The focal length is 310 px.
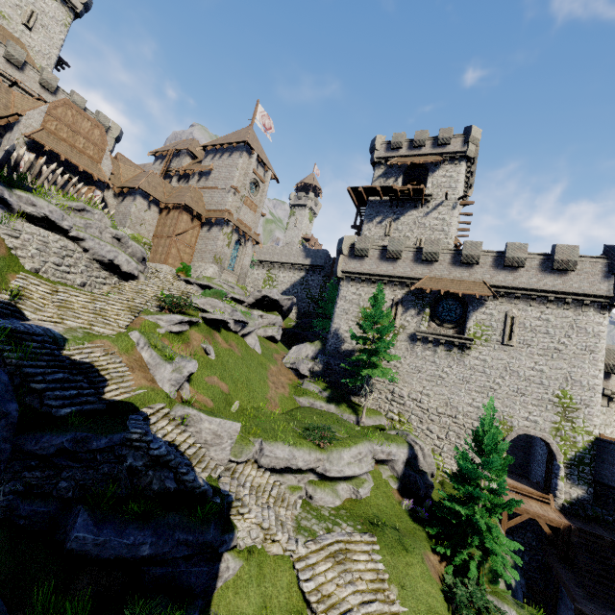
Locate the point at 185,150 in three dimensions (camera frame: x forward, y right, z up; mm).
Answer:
(37906, -14985, 19368)

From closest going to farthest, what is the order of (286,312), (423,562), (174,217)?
(423,562), (174,217), (286,312)

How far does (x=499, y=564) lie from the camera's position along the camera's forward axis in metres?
13.7

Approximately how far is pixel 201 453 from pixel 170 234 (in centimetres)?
2446

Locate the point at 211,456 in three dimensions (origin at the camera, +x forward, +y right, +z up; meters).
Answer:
(13.47, -4.19, -6.54)

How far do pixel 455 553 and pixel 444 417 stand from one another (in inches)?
358

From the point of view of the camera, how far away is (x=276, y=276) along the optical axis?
159ft

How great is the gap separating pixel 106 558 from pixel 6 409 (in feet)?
15.8

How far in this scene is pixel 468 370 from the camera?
2352cm

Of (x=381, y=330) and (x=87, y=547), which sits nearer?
(x=87, y=547)

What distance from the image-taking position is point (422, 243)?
32.4m

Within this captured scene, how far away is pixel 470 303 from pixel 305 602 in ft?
71.2

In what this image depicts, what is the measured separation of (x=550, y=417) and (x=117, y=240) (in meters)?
32.0

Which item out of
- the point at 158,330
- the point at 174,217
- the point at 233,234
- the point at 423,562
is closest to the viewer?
the point at 423,562

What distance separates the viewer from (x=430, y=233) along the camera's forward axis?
3244 cm

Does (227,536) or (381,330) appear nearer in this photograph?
(227,536)

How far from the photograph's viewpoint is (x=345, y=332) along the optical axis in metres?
28.1

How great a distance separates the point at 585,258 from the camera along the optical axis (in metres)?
21.9

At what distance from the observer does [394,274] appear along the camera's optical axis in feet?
88.9

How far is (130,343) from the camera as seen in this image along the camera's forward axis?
14.8 meters

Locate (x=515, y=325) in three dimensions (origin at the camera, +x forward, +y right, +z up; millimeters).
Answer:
(22828, 15445, -1320)

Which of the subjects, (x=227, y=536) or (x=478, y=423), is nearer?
(x=227, y=536)

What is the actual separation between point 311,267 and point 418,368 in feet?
82.0
